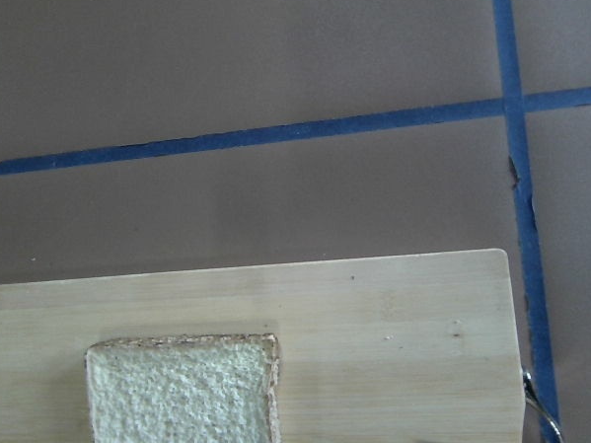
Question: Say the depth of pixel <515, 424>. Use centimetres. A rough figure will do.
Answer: 23 centimeters

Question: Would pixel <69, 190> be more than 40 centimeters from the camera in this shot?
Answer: no

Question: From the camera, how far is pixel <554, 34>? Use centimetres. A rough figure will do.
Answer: 26 centimeters

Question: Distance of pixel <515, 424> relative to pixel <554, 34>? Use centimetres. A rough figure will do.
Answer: 22 centimeters

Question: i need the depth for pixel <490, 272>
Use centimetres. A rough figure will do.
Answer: 24 centimeters

